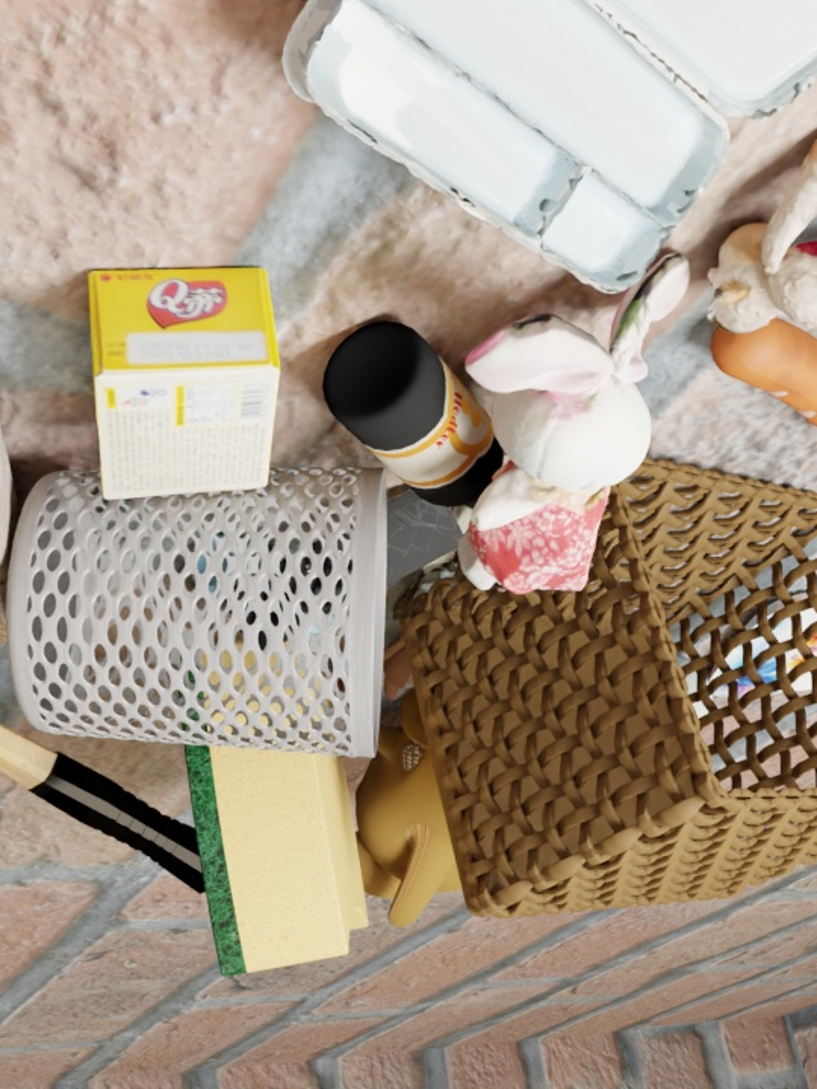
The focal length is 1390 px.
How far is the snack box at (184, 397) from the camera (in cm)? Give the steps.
Opposite edges: (188, 267), (188, 494)
True size parallel to the image plane ≈ 10.9 cm
Apparent size = 494 - 267 = 227 px
Depth = focal length × true size / apparent size = 1390 × 10.9 / 227 = 66.7 cm
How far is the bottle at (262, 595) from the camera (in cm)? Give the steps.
Opposite edges: (173, 584), (350, 584)
True size parallel to the image plane ≈ 11.4 cm
Apparent size = 350 - 173 = 177 px
Depth = focal length × true size / apparent size = 1390 × 11.4 / 177 = 89.5 cm
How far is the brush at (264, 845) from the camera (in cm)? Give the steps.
Opposite edges: (264, 749), (296, 964)
True size parallel to the image plane ≈ 14.6 cm
Apparent size = √((296 - 264)² + (964 - 749)²) = 217 px
Depth = focal length × true size / apparent size = 1390 × 14.6 / 217 = 93.5 cm
